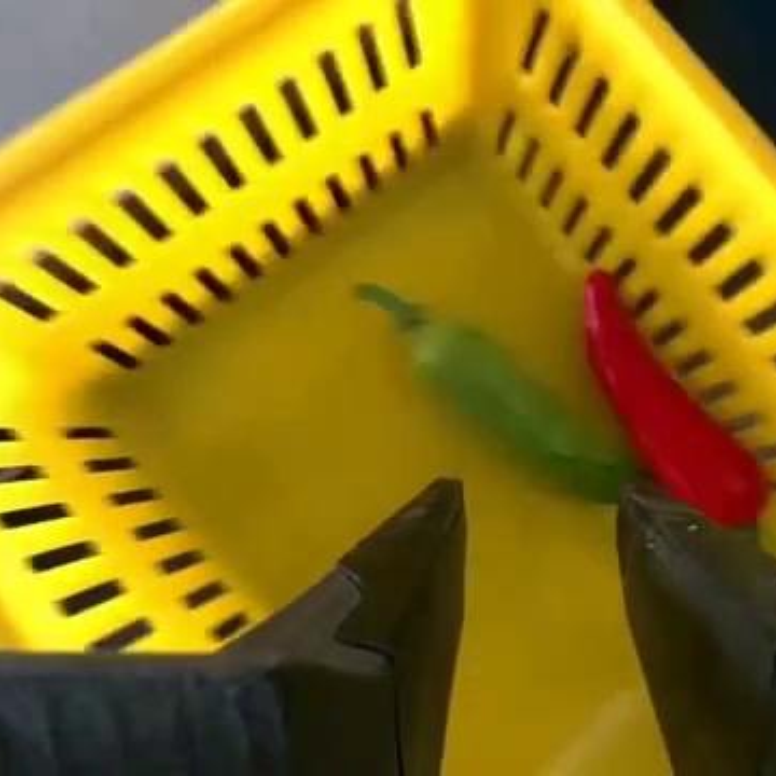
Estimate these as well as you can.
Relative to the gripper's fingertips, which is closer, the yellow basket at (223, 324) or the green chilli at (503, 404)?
the green chilli

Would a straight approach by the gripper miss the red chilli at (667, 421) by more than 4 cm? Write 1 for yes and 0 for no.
0

